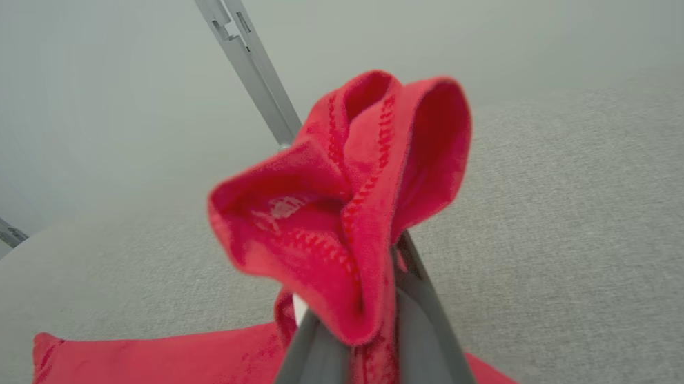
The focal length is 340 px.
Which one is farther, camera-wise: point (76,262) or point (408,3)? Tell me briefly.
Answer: That would be point (408,3).
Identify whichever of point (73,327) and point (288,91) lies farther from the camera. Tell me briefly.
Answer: Probably point (288,91).
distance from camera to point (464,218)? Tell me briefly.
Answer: Somewhere near 25.0 cm.
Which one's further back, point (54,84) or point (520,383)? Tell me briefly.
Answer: Point (54,84) lies farther out.
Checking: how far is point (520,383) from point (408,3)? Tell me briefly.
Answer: About 56.9 cm.
